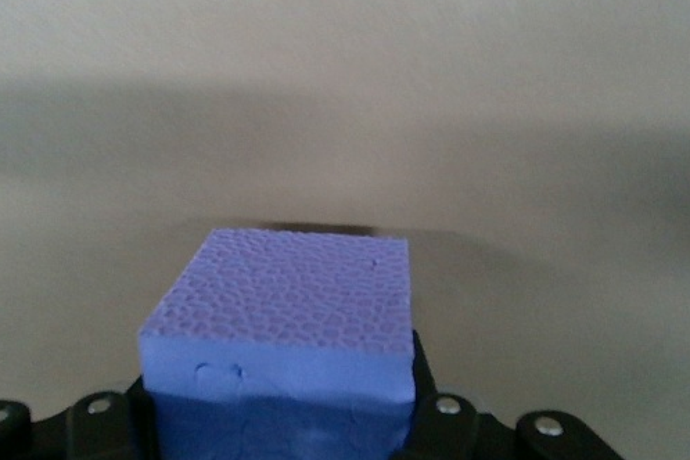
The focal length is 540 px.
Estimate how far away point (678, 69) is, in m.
0.17
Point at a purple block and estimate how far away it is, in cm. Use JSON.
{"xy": [276, 349], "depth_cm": 11.1}
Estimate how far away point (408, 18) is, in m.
0.17
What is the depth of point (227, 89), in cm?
17.4
